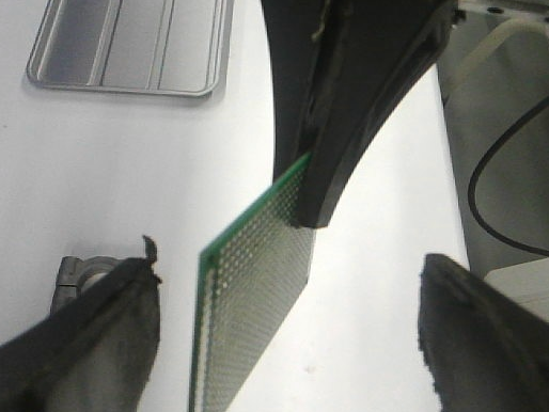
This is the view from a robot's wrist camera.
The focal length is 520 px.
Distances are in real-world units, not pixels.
- range the spot at [213, 173] to the spot at [502, 379]: 316 mm
- range the spot at [99, 375] to the spot at [349, 400]: 262 mm
- range the spot at [41, 348] to the spot at [77, 74]: 375 mm
